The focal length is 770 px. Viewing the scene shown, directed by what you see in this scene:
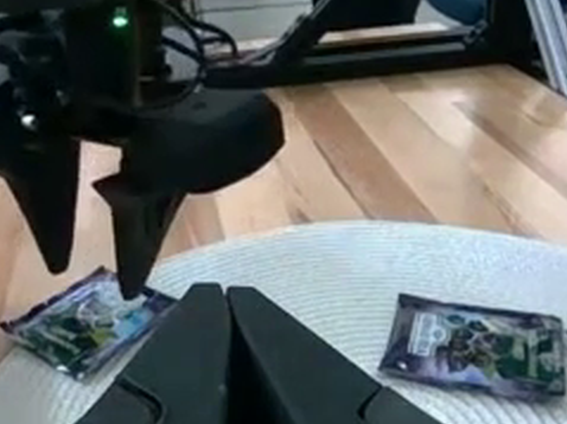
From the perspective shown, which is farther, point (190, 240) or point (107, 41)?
point (190, 240)

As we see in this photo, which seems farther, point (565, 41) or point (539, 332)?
point (565, 41)

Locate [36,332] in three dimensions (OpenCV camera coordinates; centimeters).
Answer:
(-12.7, 6.3, 38.3)

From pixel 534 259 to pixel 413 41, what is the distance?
1.284 ft

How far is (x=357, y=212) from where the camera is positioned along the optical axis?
505 millimetres

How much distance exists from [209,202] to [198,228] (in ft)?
0.128

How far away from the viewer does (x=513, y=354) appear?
14.48 inches

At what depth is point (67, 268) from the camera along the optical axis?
40.7cm

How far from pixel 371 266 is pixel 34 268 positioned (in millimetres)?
198

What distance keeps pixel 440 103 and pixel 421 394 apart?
38.8cm

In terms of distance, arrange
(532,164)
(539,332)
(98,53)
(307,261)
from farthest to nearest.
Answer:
(532,164)
(307,261)
(539,332)
(98,53)

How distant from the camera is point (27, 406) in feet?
1.115

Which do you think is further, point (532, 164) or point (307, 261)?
point (532, 164)

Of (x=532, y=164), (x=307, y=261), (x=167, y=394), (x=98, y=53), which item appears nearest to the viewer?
(x=167, y=394)

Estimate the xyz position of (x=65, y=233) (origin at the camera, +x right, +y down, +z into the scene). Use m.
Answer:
(-0.117, 0.011, 0.398)

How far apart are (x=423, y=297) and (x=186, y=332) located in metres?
0.337

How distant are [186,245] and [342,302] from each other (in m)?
0.111

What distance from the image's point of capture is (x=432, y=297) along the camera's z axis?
1.360 ft

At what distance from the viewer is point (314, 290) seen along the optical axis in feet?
1.387

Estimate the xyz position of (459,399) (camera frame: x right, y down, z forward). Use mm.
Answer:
(73, 80, 345)

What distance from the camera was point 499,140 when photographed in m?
0.605

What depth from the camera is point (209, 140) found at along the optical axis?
11.73 inches

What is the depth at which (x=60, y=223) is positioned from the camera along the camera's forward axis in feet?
1.295
